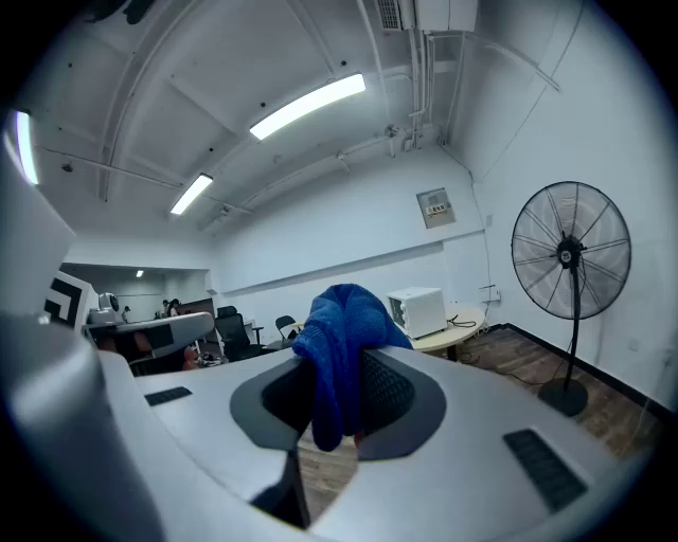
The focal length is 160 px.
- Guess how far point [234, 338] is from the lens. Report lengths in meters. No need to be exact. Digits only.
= 2.17
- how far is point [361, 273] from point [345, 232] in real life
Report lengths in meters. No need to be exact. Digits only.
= 0.71
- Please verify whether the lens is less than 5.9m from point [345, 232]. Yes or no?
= Yes.
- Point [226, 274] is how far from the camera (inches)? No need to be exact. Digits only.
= 137
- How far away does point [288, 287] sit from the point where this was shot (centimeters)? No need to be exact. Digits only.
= 288
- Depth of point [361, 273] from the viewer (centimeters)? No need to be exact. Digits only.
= 251
